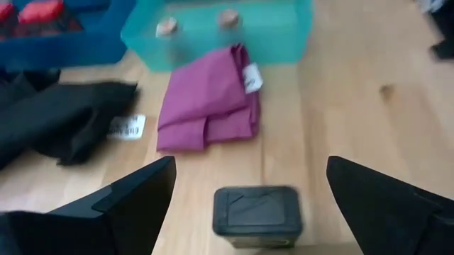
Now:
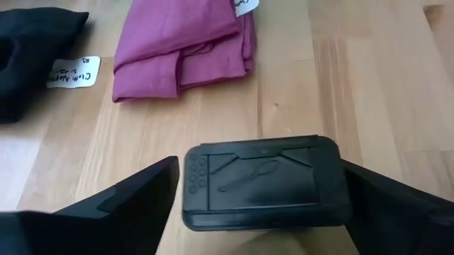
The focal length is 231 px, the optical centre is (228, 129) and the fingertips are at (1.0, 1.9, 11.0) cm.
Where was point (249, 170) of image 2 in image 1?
[250, 203]
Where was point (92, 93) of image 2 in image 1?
[139, 143]
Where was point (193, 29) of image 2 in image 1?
[216, 103]
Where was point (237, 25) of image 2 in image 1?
[246, 101]
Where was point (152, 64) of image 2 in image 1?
[187, 126]
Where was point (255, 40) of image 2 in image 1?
[259, 110]
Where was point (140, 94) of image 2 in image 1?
[177, 147]
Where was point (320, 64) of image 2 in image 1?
[306, 128]
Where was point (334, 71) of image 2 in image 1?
[316, 134]
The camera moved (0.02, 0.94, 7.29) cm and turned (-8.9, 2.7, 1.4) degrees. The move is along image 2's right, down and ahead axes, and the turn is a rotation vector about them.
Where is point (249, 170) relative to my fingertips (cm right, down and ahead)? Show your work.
In image 1: (250, 203)
Lens distortion: small
With the camera's turn undone = (250, 203) rotated by (8.9, -2.7, -1.4) degrees = (240, 164)
Shift in x = 240 - 249 = -9 px, too small to triangulate
Depth by eye ≈ 8.2 cm
Right of the camera = (x - centre x) · depth / focal length = (249 - 228) · 8.2 / 231 = 0.7 cm
Down from the camera = (y - centre y) · depth / focal length = (170 - 129) · 8.2 / 231 = 1.5 cm
From the fingertips = (right, down, depth) - fingertips = (0.7, 1.5, 8.2) - (1.0, 1.9, 11.0) = (-0.3, -0.4, -2.8) cm
Between the fingers? maybe
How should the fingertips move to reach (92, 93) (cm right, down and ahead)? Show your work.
In image 1: (139, 143)
Lens distortion: small
With the camera's turn undone = (139, 143) rotated by (8.9, -2.7, -1.4) degrees = (126, 109)
Shift in x = 126 - 92 = 34 px
Pixels from centre = 126 - 228 = -102 px
Depth = (focal length · move right - pixels from centre · move ahead) / shift = (231 · 0.02 - (-102) · 7.29) / 34 = (4.62 - (-743.58)) / 34 = 748.2 / 34 = 22.0 cm
Right of the camera ≈ -13.1 cm
Down from the camera ≈ -3.5 cm
From the fingertips = (right, down, depth) - fingertips = (-13.1, -3.5, 22.0) - (1.0, 1.9, 11.0) = (-14.1, -5.4, 11.0) cm
Between the fingers? no
